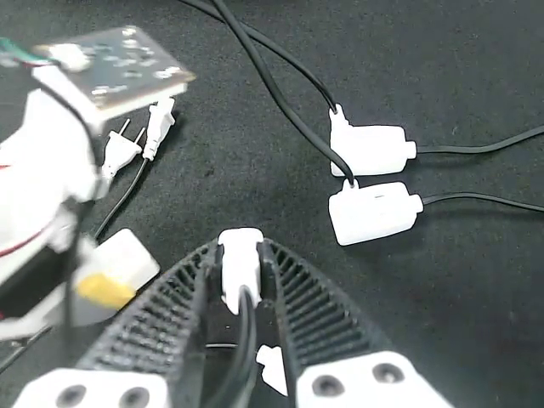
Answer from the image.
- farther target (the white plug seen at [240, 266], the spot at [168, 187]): spot at [168, 187]
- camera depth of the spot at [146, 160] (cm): 28.2
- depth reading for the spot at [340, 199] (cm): 24.1
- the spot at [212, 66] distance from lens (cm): 31.7
